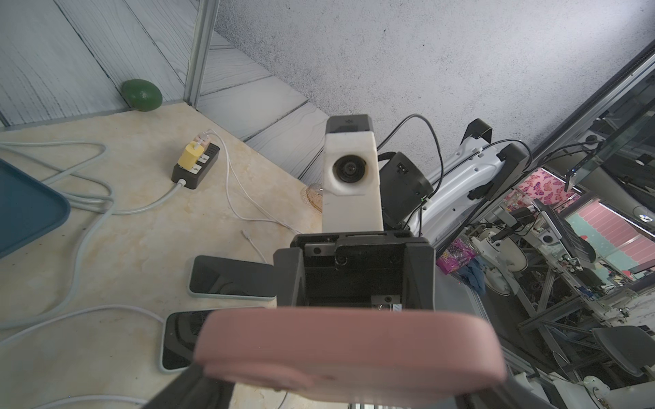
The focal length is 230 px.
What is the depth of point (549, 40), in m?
0.559
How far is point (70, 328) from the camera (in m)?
0.263
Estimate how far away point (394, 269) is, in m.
0.169
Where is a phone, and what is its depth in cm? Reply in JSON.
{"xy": [221, 277], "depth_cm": 39.3}
